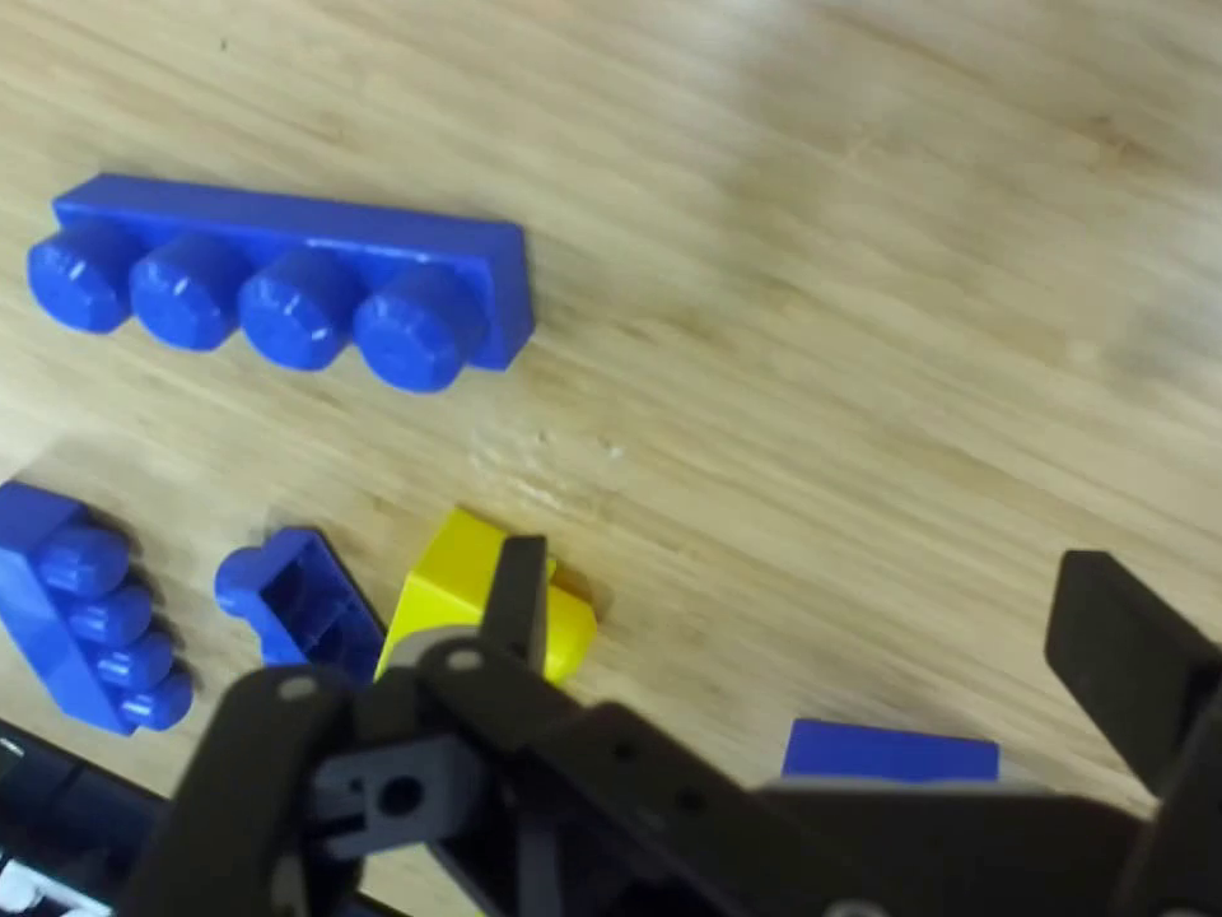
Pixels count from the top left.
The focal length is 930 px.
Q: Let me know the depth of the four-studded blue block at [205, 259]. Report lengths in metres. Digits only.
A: 0.229
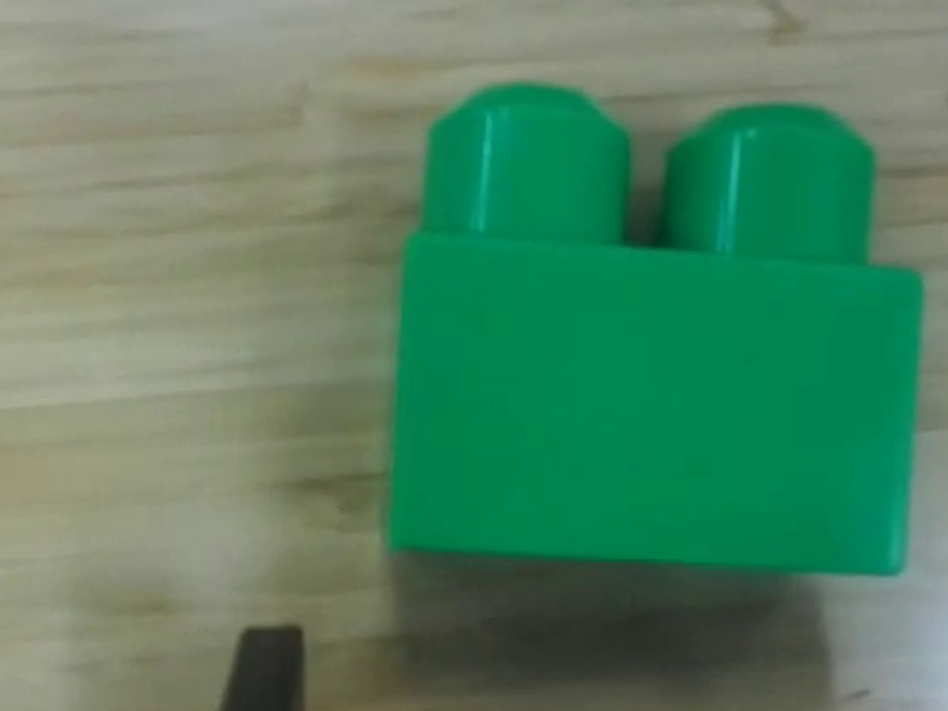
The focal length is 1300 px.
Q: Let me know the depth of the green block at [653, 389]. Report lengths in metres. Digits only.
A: 0.155
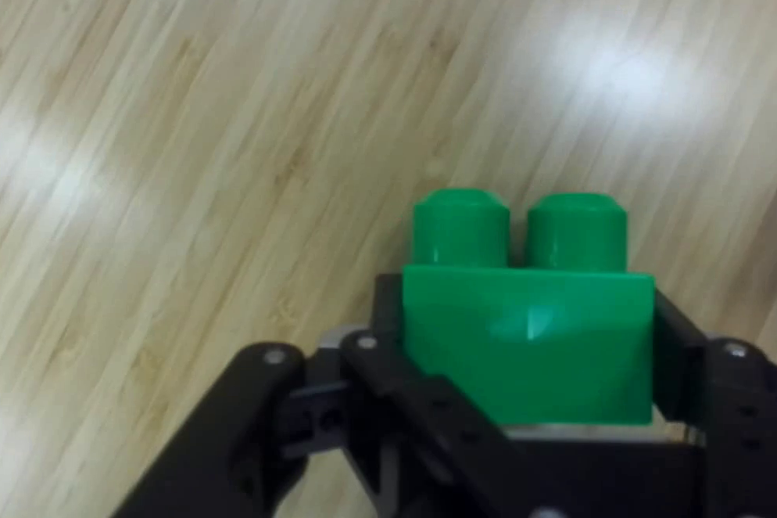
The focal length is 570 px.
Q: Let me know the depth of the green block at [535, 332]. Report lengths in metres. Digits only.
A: 0.141
